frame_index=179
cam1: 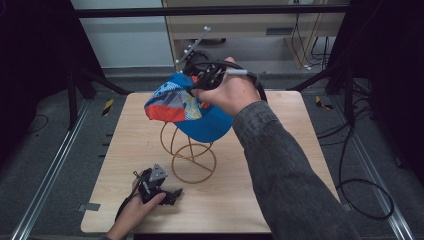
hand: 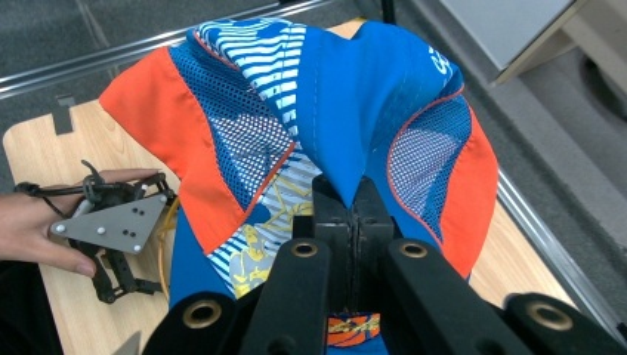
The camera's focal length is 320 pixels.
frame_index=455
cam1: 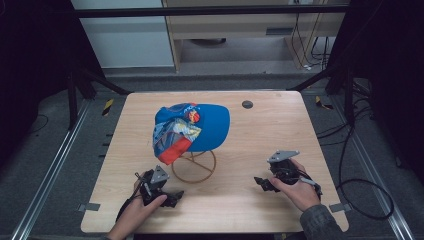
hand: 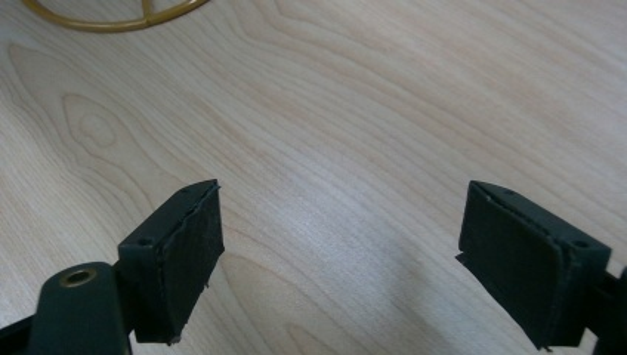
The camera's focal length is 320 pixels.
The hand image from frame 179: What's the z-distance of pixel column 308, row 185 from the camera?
Around 11.8 centimeters.
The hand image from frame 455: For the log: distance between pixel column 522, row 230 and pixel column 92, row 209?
Around 16.3 centimeters.
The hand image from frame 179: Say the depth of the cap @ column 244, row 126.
It's about 12.0 centimeters away.
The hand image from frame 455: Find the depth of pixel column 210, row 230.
8.8 centimeters, roughly.
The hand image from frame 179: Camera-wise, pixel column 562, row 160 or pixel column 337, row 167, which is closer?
Pixel column 337, row 167 is closer to the camera.
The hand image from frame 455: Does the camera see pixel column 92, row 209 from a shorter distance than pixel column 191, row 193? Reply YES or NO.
NO.
